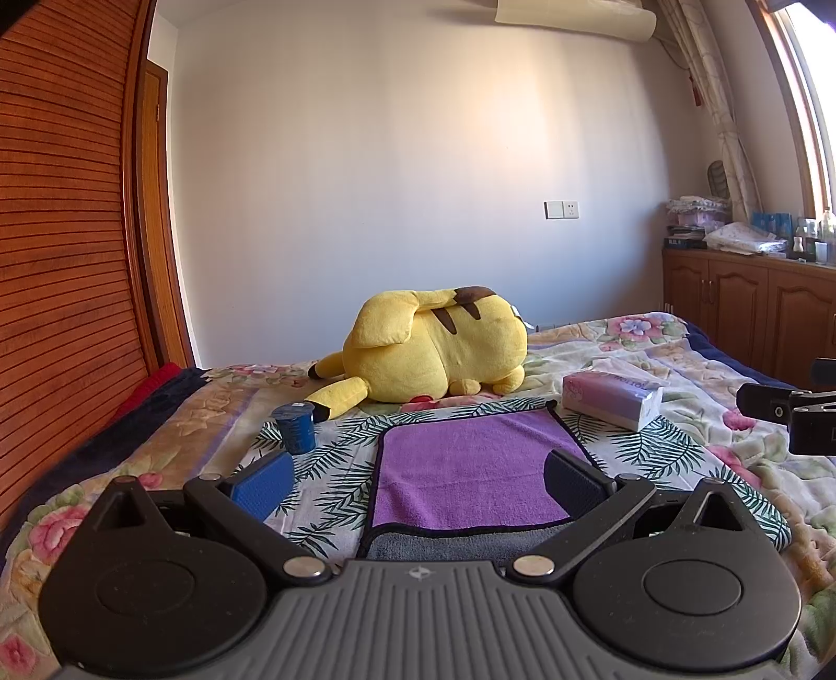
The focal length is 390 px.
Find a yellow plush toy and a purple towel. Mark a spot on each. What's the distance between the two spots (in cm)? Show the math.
Yellow plush toy: pixel (413, 343), depth: about 76.7 cm
Purple towel: pixel (451, 475), depth: about 48.1 cm
Offset in the image plane: about 18.9 cm
Depth offset = 76.7 - 48.1 = 28.6 cm
Distance = sqrt(offset in the image plane^2 + depth offset^2) = sqrt(18.9^2 + 28.6^2) = 34.3 cm
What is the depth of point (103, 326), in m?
0.644
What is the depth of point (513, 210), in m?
1.700
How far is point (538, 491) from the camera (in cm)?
42.6
